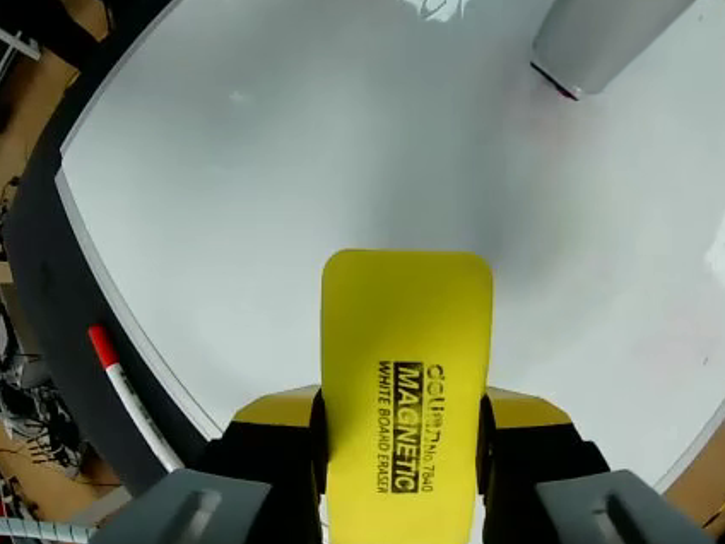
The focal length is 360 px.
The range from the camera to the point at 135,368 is 24.0 cm.
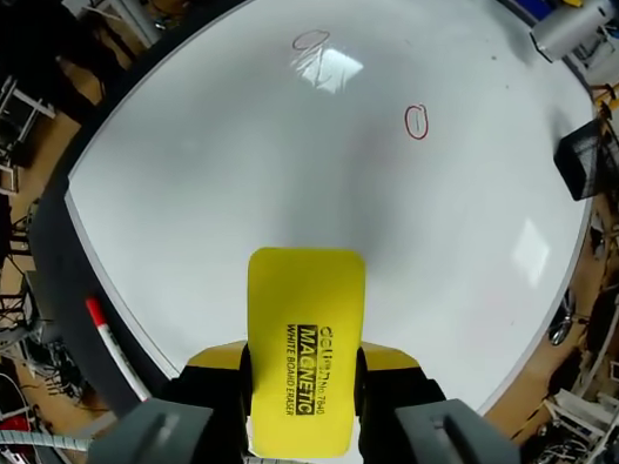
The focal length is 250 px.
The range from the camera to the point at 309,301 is 8.9 cm.
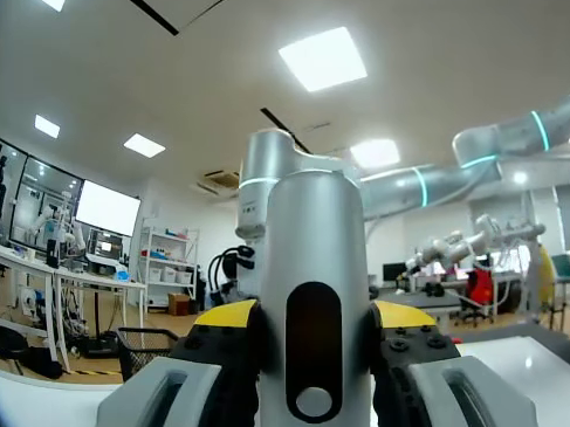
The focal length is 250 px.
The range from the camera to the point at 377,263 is 458.0 cm.
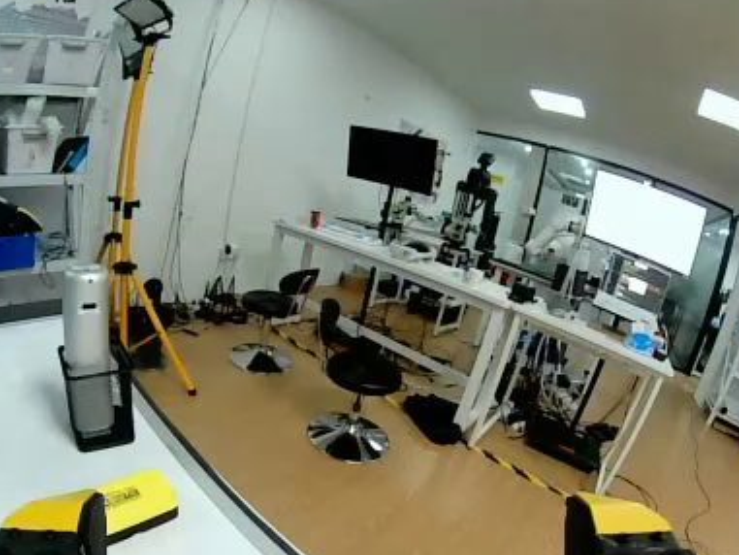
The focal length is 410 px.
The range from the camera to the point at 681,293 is 445.1 cm.
